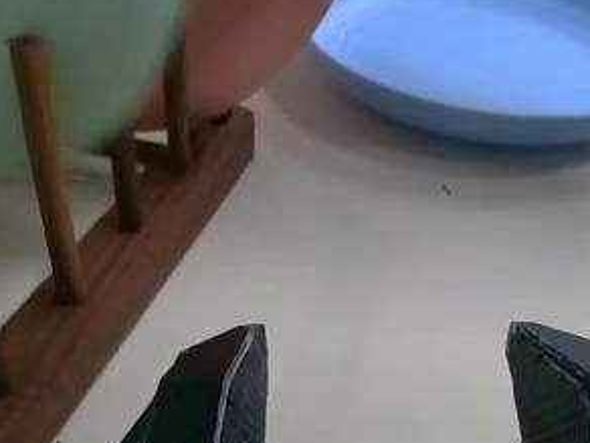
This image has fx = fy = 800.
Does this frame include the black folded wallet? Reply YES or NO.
NO
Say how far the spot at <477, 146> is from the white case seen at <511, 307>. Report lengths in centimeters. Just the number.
no white case in this image
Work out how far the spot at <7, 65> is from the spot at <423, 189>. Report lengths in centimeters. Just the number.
18.0
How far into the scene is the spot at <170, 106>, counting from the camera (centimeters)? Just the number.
28.6
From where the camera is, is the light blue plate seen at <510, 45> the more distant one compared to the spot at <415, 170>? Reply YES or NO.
YES
